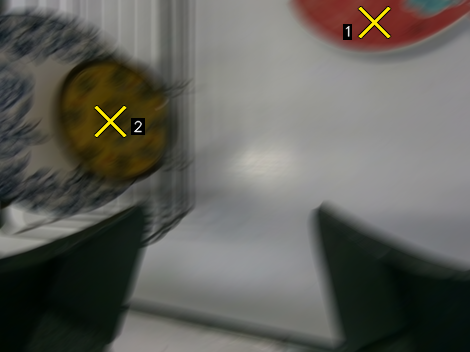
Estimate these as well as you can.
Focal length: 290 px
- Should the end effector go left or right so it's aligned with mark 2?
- left
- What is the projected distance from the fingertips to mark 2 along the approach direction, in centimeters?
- 18.5 cm
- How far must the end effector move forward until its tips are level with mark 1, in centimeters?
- 24.3 cm
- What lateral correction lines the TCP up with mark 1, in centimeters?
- right by 14.8 cm
